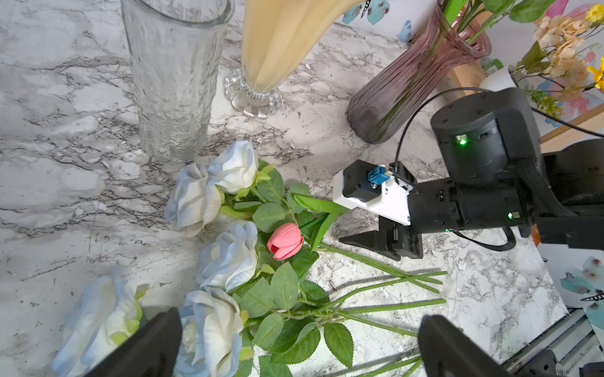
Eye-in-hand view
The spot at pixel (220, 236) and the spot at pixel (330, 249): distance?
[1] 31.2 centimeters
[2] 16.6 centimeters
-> [2] 16.6 centimeters
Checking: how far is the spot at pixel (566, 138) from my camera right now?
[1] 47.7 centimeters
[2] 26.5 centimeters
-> [1] 47.7 centimeters
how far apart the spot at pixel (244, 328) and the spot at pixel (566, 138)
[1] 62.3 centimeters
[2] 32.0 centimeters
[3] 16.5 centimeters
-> [1] 62.3 centimeters
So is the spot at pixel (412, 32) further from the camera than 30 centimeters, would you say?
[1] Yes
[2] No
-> [1] Yes
